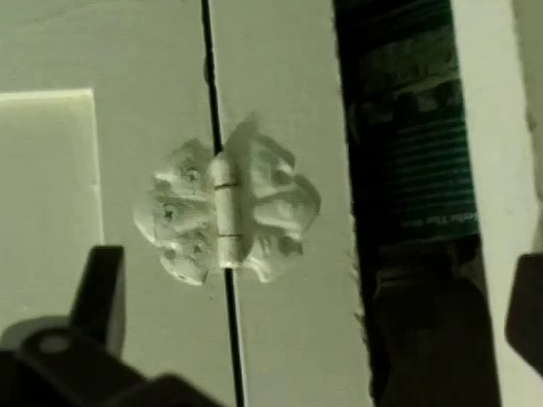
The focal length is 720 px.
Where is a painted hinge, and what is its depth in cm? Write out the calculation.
Position in the image: (230, 205)
Edge pixels: (134, 216), (318, 206)
Size in pixels = sqrt((318 - 134)^2 + (216 - 206)^2) = 184 px
Physical size: about 6.5 cm
Distance from the camera = focal length * physical size / size in pixels = 720 * 6.5 / 184 = 25.4 cm
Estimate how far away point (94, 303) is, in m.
0.13
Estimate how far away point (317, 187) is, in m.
0.26
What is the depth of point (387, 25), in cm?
31.8
